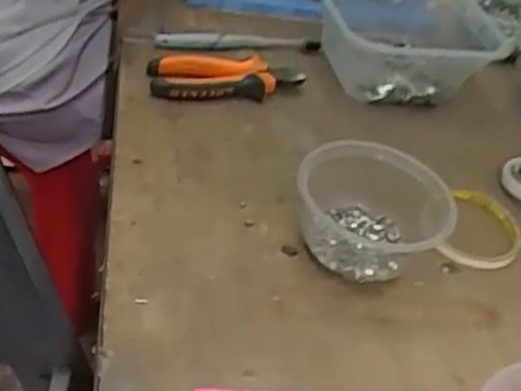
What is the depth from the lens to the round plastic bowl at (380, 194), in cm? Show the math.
Edge pixels: (301, 210), (457, 210)
True span across the view ≈ 11.9 cm
Span in the image = 457 - 301 = 156 px
Focal length ≈ 720 px
Distance from the camera = focal length × true span / span in the image = 720 × 11.9 / 156 = 54.9 cm
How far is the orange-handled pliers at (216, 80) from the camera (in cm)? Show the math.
Edge pixels: (147, 74), (306, 77)
True span across the view ≈ 15.4 cm
Span in the image = √((306 - 147)² + (77 - 74)²) = 159 px
Distance from the camera = focal length × true span / span in the image = 720 × 15.4 / 159 = 69.7 cm
